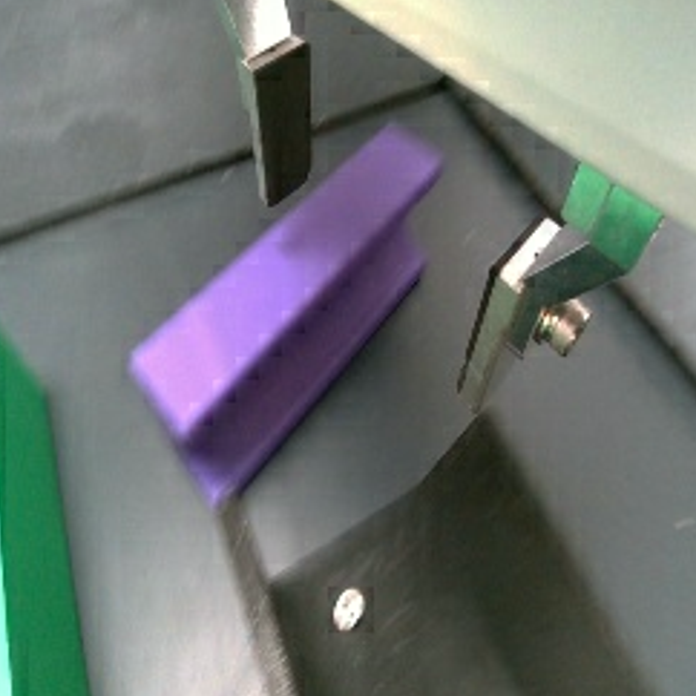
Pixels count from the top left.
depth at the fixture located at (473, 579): 175 mm
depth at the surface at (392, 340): 241 mm
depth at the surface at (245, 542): 123 mm
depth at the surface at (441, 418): 220 mm
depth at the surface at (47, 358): 232 mm
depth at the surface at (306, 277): 181 mm
